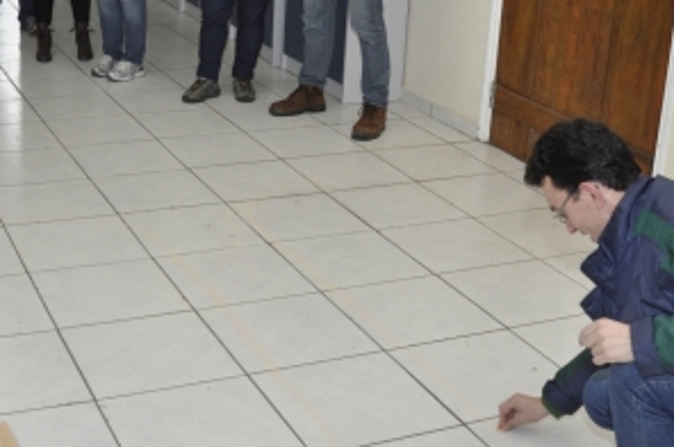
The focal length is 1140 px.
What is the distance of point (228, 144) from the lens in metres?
5.17

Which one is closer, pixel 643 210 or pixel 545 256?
pixel 643 210

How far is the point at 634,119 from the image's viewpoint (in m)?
4.51

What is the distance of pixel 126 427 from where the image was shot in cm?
294

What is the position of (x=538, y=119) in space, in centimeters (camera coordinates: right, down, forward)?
(88, -46, 502)

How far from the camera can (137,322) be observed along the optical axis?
3.49 metres

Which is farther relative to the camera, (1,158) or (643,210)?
(1,158)

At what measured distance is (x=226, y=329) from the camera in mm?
3484

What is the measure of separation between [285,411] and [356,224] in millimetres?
1385

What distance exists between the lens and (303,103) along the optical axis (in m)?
5.66

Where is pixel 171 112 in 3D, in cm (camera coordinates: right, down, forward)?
(-82, -55, 559)

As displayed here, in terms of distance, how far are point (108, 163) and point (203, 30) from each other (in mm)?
1220

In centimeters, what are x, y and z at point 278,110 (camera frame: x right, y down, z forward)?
(-29, -56, 561)

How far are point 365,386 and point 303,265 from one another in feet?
2.71

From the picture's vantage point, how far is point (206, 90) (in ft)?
19.0

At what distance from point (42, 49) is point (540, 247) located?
134 inches

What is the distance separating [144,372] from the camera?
10.5 feet

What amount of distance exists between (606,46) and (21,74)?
10.4 feet

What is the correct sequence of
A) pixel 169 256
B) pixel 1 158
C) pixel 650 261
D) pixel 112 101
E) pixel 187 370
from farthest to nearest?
1. pixel 112 101
2. pixel 1 158
3. pixel 169 256
4. pixel 187 370
5. pixel 650 261

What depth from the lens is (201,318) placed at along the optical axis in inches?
140

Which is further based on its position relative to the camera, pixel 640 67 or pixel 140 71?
pixel 140 71

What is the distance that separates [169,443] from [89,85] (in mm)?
3452

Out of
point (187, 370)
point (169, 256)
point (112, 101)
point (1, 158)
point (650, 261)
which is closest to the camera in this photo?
point (650, 261)
